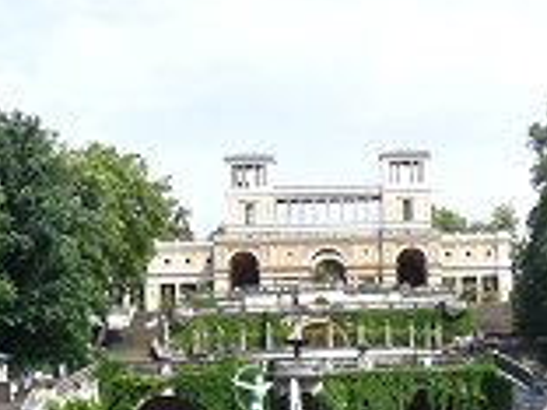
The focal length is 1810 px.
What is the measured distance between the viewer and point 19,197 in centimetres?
7139

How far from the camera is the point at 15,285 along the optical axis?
7152 cm

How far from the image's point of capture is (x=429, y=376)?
76551 millimetres

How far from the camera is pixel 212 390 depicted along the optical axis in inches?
3058

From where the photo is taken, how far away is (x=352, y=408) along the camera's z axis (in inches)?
3010
